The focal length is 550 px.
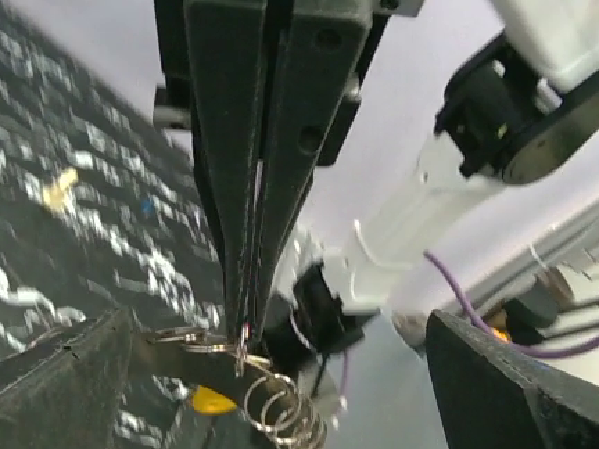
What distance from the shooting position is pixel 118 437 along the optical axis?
436 mm

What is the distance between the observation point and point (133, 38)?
2.539ft

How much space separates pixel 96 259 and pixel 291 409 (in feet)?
1.307

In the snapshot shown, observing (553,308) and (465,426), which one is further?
(553,308)

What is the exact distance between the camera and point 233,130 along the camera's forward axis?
170mm

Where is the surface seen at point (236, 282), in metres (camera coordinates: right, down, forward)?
(-0.022, 0.020, 0.190)

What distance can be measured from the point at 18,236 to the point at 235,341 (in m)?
0.385

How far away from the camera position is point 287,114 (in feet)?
0.549

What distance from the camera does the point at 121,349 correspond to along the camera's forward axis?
139mm

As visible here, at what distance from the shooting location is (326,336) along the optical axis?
56.2 cm

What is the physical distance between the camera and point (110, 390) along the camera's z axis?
0.129m

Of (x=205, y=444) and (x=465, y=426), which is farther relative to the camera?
(x=205, y=444)

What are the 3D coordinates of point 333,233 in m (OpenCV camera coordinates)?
(0.055, 0.016, 0.888)

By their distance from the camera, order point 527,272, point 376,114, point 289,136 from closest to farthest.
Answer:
point 289,136 < point 376,114 < point 527,272

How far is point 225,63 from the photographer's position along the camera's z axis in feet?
0.515

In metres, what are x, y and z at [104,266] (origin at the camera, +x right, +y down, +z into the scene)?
(-0.200, 0.043, 0.548)

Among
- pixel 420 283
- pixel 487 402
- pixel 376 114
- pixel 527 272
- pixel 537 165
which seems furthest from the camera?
pixel 420 283

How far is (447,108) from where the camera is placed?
43.3 cm

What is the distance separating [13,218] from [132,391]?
0.201m

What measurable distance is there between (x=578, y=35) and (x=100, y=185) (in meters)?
0.499

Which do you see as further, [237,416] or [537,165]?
[237,416]

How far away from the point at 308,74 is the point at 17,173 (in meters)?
0.486

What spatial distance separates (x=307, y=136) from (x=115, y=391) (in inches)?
3.74
